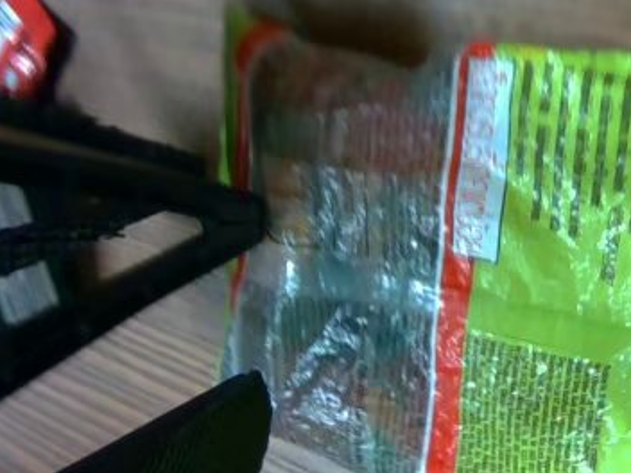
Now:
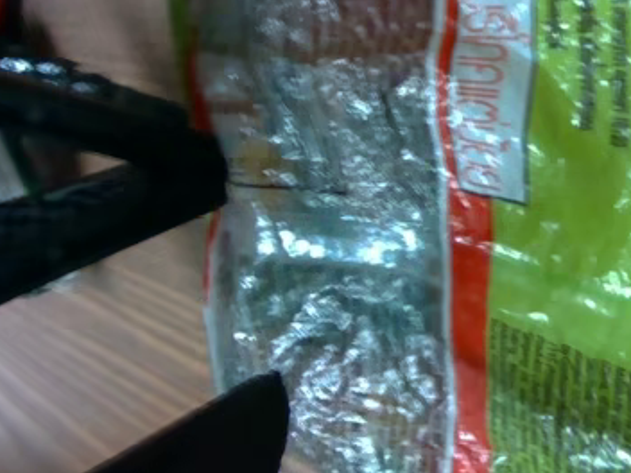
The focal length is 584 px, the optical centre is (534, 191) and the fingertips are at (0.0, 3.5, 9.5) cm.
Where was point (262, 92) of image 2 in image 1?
[317, 186]
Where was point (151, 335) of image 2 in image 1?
[147, 378]
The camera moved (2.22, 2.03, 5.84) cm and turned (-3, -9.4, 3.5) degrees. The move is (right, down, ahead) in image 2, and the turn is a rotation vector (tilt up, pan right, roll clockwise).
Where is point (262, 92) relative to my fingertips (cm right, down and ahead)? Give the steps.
In image 1: (317, 186)
Lens distortion: small
Corrected for the turn = (317, 186) rotated by (3, 9.4, -3.5) degrees = (420, 166)
Disparity in x = 420 - 262 = 158 px
Pixels from centre = 420 - 534 = -114 px
Depth = (focal length × move right - pixels from centre × move ahead) / disparity = (584 × 2.22 - (-114) × 5.84) / 158 = (1296.48 - (-665.76)) / 158 = 1962.24 / 158 = 12.4 cm
Right of the camera = (x - centre x) × depth / focal length = (262 - 534) × 12.4 / 584 = -5.8 cm
Down from the camera = (y - centre y) × depth / focal length = (92 - 191) × 12.4 / 584 = -2.1 cm
Offset = (right, down, depth) - fingertips = (-5.8, -2.1, 12.4) - (0.0, 3.5, 9.5) = (-5.8, -5.6, 2.9) cm
Between the fingers? no
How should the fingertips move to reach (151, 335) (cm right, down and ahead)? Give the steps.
In image 1: (147, 378)
Lens distortion: small
Corrected for the turn = (147, 378) rotated by (3, 9.4, -3.5) degrees = (287, 349)
Disparity in x = 287 - 151 = 136 px
Pixels from centre = 287 - 534 = -247 px
Depth = (focal length × move right - pixels from centre × move ahead) / disparity = (584 × 2.22 - (-247) × 5.84) / 136 = (1296.48 - (-1442.48)) / 136 = 2738.96 / 136 = 20.1 cm
Right of the camera = (x - centre x) × depth / focal length = (151 - 534) × 20.1 / 584 = -13.2 cm
Down from the camera = (y - centre y) × depth / focal length = (335 - 191) × 20.1 / 584 = 5.0 cm
Offset = (right, down, depth) - fingertips = (-13.2, 5.0, 20.1) - (0.0, 3.5, 9.5) = (-13.2, 1.5, 10.6) cm
Between the fingers? no
